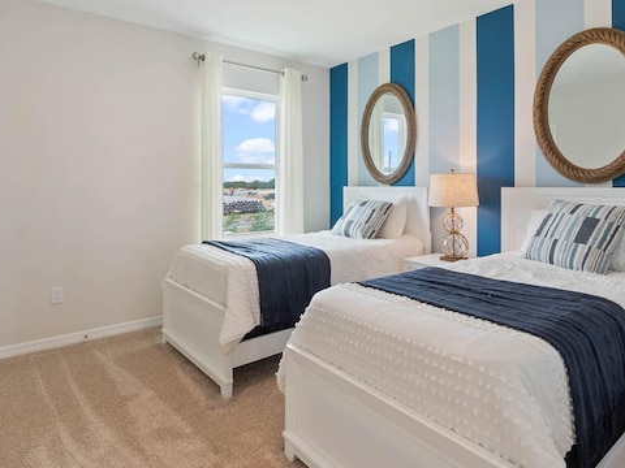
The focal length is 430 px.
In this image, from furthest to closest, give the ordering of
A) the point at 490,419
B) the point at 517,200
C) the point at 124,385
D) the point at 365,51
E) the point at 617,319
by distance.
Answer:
the point at 365,51, the point at 517,200, the point at 124,385, the point at 617,319, the point at 490,419

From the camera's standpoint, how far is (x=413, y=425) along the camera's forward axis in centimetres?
135

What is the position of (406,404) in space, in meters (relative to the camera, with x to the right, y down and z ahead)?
(0.31, 0.56, 1.41)

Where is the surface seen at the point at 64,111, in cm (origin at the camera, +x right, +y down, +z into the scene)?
(-185, -92, 321)

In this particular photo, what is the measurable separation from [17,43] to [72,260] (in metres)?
1.58

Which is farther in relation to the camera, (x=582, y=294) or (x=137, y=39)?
(x=137, y=39)

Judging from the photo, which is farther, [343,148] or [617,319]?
[343,148]

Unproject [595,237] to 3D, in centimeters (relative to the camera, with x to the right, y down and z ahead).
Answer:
(149, 2, 228)

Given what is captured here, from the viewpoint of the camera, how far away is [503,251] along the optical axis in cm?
319

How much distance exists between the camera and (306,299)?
9.15ft

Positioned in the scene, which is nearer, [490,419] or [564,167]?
[490,419]

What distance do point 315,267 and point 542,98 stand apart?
1917 mm

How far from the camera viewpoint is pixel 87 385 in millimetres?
2594

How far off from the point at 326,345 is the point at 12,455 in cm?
151

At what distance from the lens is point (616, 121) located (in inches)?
103

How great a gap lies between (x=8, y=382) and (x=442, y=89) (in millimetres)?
3763

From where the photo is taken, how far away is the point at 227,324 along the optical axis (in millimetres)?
2449

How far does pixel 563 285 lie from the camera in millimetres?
1976

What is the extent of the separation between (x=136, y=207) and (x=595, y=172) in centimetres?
335

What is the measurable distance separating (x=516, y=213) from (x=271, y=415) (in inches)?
85.3

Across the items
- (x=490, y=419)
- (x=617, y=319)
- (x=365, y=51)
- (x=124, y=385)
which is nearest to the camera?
(x=490, y=419)

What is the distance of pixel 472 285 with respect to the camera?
1.97 m

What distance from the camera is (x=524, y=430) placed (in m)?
1.12
